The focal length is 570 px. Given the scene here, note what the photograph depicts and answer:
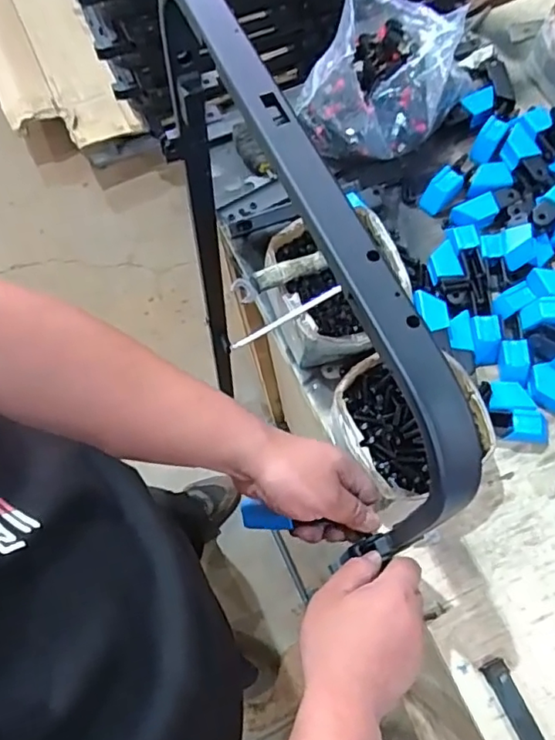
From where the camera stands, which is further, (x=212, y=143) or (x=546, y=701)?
(x=212, y=143)

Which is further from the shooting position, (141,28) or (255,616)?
(141,28)

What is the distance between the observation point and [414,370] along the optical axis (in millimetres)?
353

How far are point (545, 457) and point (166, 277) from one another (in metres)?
1.285

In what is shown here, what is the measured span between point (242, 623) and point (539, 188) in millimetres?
1037

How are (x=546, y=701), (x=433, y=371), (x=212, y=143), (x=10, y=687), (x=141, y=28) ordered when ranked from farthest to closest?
1. (x=141, y=28)
2. (x=212, y=143)
3. (x=546, y=701)
4. (x=433, y=371)
5. (x=10, y=687)

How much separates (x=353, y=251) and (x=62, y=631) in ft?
0.879

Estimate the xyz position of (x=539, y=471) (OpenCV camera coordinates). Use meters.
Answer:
(0.298, 0.115, 0.626)

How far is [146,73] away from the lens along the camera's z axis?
160.7 cm

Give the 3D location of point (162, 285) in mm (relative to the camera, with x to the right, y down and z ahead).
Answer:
(-326, -237, 1691)

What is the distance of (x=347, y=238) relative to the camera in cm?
37.4

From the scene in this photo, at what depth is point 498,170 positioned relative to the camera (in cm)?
76.0

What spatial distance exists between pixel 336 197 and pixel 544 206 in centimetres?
43.3

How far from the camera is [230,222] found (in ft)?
2.540

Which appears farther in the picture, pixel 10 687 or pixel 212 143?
pixel 212 143

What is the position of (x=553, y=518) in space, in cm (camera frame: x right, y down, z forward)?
(30.5, 16.4, 60.2)

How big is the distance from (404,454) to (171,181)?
1507mm

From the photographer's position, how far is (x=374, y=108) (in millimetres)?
747

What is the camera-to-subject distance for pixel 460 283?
0.693m

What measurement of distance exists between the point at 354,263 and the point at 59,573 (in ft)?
0.799

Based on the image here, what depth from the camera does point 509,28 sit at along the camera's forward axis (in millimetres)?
878

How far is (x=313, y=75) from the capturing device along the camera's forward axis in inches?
30.34

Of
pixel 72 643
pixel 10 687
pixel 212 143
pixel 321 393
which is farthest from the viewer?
pixel 212 143
